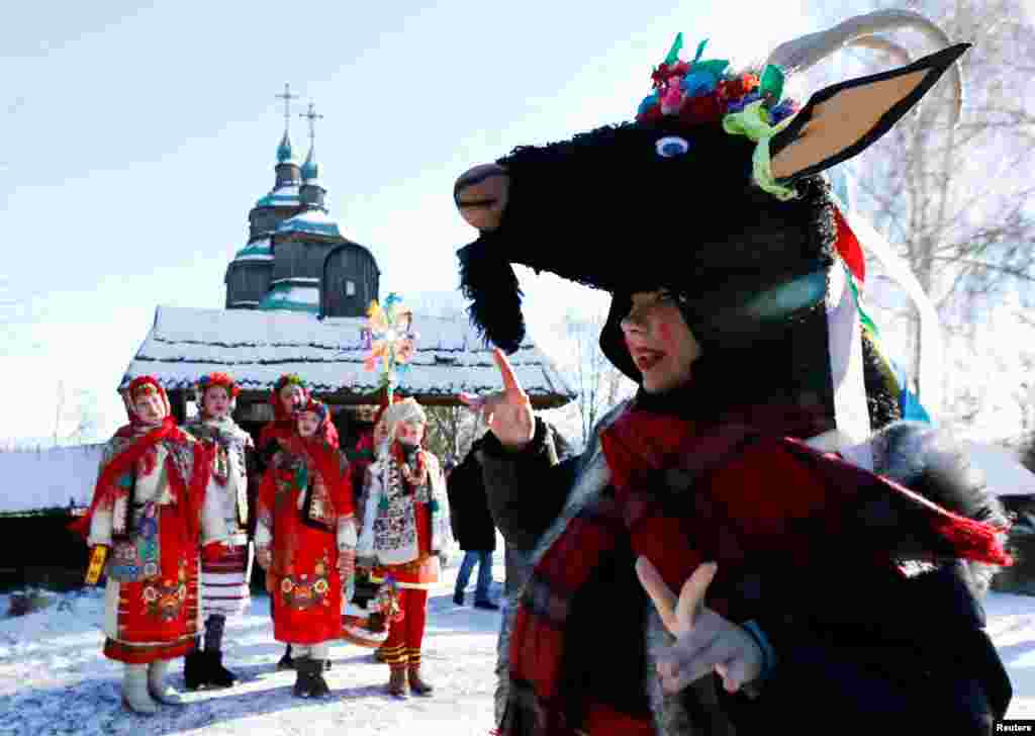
Estimate depth: the flower crown at 712,89. Use feet. Roughly is fine. Don't use digits. five feet
